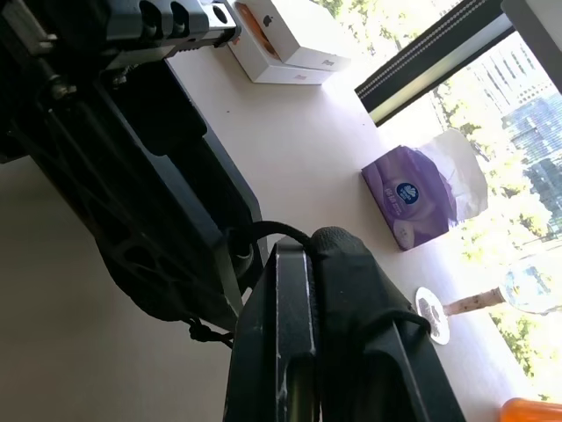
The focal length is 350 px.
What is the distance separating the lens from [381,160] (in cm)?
42.7

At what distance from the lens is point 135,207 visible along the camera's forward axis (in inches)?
3.71

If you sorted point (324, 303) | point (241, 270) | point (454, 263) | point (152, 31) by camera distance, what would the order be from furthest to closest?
point (454, 263) > point (241, 270) > point (152, 31) > point (324, 303)

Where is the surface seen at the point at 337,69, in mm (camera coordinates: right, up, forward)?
(80, 188, 454)

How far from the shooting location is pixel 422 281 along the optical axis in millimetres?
437

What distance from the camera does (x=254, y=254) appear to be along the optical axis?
125 millimetres

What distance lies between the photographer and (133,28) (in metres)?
0.083

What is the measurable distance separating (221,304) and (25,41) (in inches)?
3.38

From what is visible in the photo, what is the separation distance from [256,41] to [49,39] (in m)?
0.271

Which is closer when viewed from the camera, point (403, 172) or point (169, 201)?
point (169, 201)

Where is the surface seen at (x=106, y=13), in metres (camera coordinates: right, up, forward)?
(-0.038, 0.044, 0.076)

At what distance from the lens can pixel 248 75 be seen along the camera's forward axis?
33.6 centimetres

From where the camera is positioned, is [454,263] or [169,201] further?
[454,263]

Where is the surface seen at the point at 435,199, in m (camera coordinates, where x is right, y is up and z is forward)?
(0.183, 0.015, 0.397)

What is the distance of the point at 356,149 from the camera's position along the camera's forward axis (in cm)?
47.3

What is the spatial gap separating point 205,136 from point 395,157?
333 mm

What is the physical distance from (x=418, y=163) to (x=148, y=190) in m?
0.372

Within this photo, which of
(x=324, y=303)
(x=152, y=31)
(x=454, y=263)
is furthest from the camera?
(x=454, y=263)

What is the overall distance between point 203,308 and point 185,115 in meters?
0.069

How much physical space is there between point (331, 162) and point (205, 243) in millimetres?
321

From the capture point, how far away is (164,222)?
0.313 ft

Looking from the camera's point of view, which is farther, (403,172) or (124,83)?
(403,172)

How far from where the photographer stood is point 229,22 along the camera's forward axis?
0.390ft
